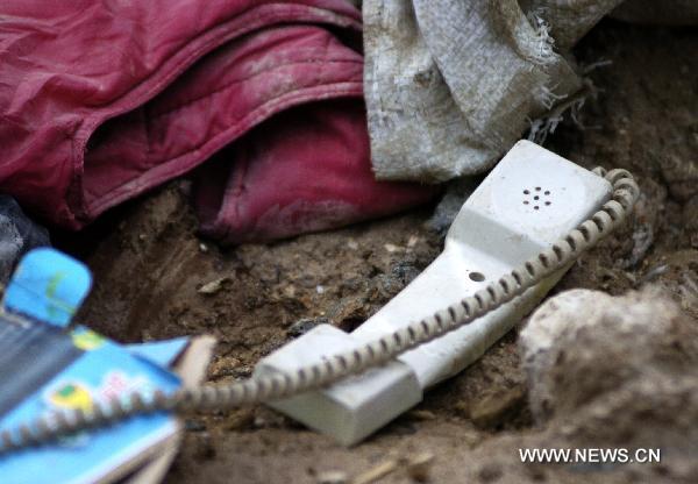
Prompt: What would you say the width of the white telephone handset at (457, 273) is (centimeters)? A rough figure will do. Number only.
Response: 5

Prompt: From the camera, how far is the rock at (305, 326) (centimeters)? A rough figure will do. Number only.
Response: 86

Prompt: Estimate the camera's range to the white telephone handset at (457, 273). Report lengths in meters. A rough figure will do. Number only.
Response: 0.81

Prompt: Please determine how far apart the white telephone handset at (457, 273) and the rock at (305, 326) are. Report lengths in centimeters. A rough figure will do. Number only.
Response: 9

